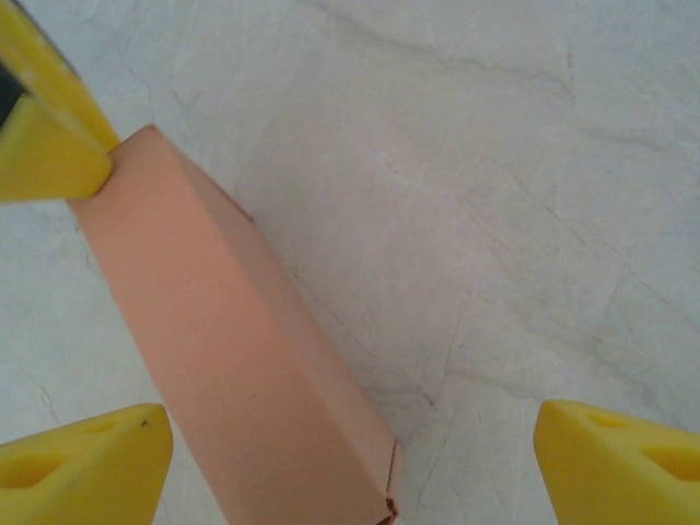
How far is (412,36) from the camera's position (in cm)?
25.8

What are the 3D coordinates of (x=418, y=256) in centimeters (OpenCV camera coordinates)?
(3.9, -0.4, 22.8)

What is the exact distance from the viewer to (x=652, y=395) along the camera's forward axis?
0.196m

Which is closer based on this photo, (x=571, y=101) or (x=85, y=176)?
(x=85, y=176)

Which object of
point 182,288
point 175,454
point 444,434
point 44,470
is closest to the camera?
point 44,470

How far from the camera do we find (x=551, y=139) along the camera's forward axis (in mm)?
230

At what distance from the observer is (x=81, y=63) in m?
0.298

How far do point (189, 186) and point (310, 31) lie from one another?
179 millimetres

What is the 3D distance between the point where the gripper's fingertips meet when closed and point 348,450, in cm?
2.9

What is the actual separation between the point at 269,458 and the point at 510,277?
0.499ft

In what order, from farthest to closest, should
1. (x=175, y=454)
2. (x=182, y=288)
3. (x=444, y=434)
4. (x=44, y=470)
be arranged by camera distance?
(x=175, y=454) → (x=444, y=434) → (x=182, y=288) → (x=44, y=470)

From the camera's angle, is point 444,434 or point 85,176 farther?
point 444,434

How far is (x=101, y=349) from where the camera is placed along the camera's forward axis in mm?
248

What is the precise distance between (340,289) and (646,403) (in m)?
0.154

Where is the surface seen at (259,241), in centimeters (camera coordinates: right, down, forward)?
(-4.3, -1.2, 22.0)

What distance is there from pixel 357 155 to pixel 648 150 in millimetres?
152

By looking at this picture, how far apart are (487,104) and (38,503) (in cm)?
25.1

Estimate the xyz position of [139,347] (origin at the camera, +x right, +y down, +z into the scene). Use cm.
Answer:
(-6.3, 2.6, 13.2)

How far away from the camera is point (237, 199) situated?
254 mm

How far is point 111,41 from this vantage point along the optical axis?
297 millimetres

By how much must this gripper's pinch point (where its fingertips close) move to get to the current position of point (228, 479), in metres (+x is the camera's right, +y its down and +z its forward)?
(-0.034, 0.025, 0.026)

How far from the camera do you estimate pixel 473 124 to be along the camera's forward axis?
0.785 feet

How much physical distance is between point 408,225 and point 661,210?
0.126 meters

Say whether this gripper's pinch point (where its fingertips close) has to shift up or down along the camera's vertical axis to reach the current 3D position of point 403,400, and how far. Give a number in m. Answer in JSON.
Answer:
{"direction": "down", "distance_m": 0.033}

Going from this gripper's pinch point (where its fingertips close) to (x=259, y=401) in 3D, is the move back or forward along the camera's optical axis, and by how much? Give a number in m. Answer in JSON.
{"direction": "forward", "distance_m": 0.031}

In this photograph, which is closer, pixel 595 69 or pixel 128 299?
pixel 128 299

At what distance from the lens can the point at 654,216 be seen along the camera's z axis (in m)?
0.213
